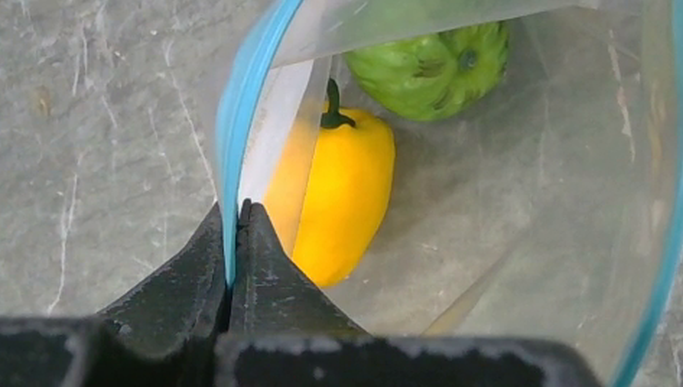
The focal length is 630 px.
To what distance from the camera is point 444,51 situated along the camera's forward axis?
0.852 feet

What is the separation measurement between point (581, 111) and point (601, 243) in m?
0.07

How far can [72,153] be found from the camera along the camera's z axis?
0.37 metres

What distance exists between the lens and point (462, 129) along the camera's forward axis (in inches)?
12.65

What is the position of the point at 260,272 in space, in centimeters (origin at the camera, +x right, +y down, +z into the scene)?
(-1.3, 1.2, 9.9)

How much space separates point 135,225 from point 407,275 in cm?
16.2

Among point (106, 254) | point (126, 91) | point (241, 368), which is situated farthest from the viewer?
point (106, 254)

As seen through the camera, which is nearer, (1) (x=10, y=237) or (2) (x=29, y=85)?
(2) (x=29, y=85)

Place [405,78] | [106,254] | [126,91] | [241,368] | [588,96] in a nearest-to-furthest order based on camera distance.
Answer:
[241,368] → [405,78] → [588,96] → [126,91] → [106,254]

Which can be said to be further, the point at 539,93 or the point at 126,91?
the point at 126,91

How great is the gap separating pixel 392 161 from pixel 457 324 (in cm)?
10.0

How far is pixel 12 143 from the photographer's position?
372 millimetres

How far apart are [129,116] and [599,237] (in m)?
0.26

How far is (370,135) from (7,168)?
0.24 meters

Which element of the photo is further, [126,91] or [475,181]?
[126,91]

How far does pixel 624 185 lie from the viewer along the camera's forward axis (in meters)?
0.31

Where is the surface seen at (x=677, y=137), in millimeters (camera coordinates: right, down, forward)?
(154, -27, 305)

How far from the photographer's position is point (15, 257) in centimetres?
38.9

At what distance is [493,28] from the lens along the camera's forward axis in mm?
277

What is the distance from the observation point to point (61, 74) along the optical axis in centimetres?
35.7

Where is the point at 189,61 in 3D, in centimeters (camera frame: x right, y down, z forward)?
(-8.5, -7.4, 34.0)

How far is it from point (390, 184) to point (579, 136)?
0.307 feet

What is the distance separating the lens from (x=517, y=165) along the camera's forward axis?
0.32 metres
